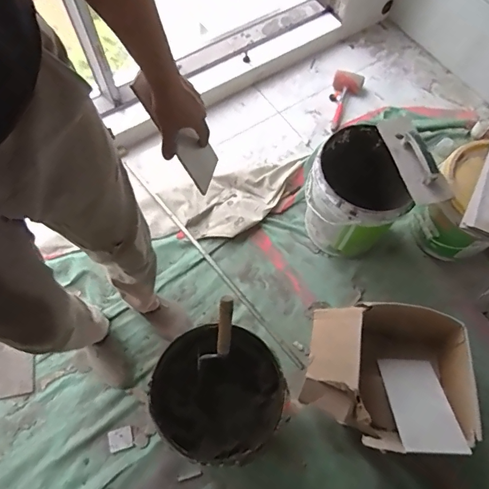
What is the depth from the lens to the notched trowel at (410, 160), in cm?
120.9
